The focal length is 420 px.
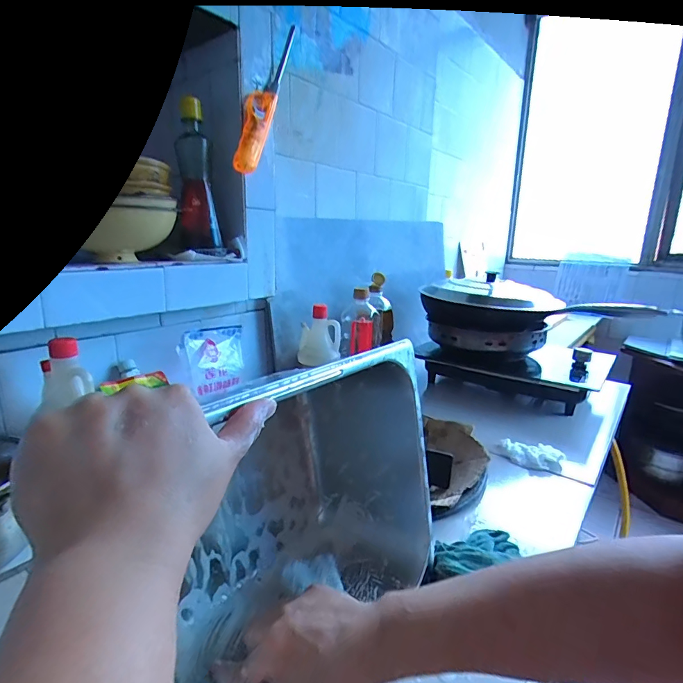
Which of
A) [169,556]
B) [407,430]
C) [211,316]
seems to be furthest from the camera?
[211,316]

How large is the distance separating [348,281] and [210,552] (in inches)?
29.09

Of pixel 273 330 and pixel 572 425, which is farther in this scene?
pixel 572 425

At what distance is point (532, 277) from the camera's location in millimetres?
2223

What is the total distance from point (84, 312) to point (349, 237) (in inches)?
25.62

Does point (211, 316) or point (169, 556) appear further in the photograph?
point (211, 316)

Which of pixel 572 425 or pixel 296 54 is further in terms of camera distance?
pixel 572 425

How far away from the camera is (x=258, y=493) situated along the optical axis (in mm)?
458

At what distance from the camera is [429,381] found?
109.4 centimetres

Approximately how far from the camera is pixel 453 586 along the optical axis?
1.038 ft

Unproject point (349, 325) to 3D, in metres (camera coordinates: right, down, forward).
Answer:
(0.017, -0.034, 0.904)

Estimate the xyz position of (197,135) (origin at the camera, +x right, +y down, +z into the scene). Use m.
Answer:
(-0.219, -0.314, 0.639)

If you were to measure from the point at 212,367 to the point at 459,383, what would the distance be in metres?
0.61

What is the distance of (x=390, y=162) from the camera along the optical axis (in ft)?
3.67

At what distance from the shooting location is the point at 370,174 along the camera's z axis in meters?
1.06

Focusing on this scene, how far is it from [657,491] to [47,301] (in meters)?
2.08

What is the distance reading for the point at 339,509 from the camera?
498mm

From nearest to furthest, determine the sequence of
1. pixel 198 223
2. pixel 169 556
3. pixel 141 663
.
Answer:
pixel 141 663 → pixel 169 556 → pixel 198 223

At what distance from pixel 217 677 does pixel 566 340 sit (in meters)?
1.97

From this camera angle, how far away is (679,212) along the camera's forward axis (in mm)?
1667

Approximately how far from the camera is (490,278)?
998 millimetres

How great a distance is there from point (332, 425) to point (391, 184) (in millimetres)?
846

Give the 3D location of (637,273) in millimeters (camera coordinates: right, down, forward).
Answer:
(1294, -299, 1836)
